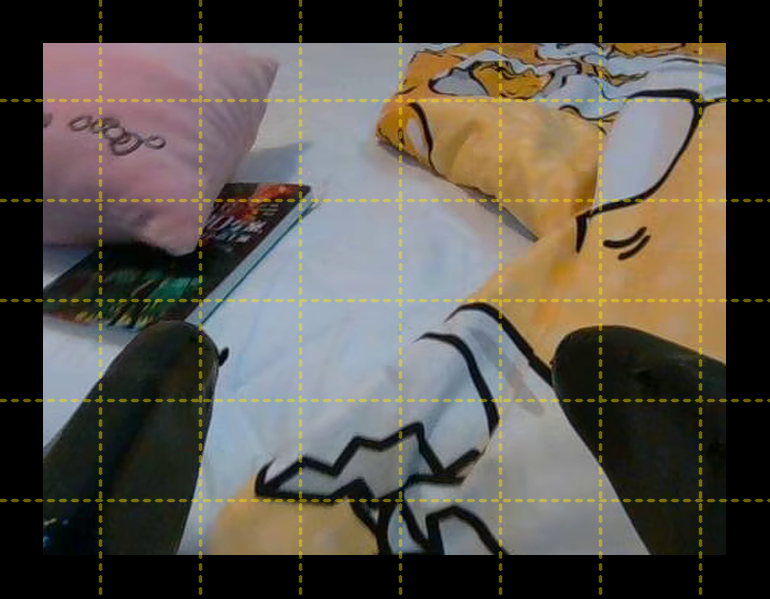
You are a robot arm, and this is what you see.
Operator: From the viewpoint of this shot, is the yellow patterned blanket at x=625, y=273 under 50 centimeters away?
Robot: yes
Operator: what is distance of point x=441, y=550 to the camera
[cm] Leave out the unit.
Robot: 24.6
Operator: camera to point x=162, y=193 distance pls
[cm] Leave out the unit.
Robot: 36.2
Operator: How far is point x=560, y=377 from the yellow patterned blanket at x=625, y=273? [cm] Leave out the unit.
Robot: 19.0
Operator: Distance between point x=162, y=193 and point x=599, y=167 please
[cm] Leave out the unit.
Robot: 27.8
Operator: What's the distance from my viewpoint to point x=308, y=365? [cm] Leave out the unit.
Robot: 32.0
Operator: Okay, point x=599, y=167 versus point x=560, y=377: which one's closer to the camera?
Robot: point x=560, y=377
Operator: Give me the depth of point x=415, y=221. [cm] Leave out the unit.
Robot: 43.1
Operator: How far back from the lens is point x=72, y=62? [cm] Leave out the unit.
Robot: 38.7
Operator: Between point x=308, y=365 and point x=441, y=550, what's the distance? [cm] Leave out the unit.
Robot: 12.4
